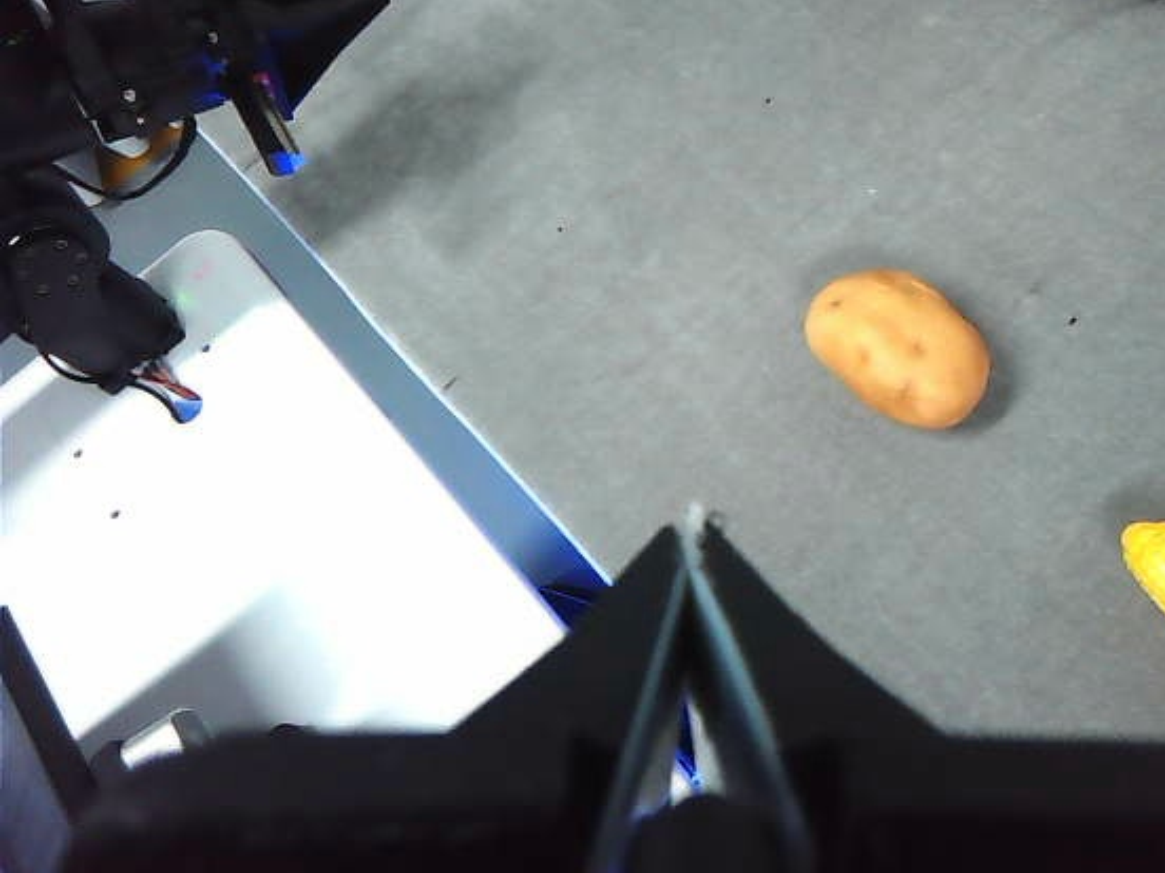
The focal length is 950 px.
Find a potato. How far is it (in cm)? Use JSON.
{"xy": [883, 330], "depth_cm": 43.1}
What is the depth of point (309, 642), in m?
0.478
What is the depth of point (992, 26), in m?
0.548
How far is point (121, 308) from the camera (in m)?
0.515
